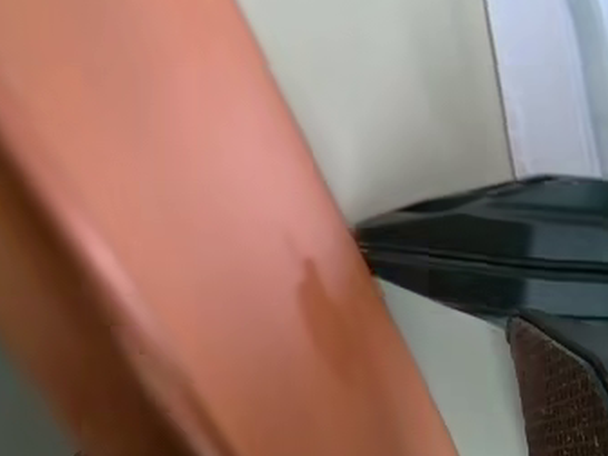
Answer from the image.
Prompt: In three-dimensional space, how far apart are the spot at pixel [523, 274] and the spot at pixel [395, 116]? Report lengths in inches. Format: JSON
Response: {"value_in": 1.9}

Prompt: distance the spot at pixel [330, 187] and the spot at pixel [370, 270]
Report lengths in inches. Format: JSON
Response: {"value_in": 0.7}

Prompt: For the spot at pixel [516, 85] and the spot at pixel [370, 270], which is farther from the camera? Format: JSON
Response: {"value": "spot at pixel [516, 85]"}

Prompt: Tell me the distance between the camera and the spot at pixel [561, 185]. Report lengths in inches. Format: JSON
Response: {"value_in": 5.2}

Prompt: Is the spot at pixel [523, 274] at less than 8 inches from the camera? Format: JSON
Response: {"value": true}

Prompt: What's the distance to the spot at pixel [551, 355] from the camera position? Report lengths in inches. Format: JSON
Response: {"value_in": 3.3}

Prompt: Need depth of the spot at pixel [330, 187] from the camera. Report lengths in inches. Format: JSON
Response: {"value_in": 5.2}

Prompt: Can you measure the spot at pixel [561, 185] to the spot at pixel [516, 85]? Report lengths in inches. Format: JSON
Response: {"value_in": 3.4}

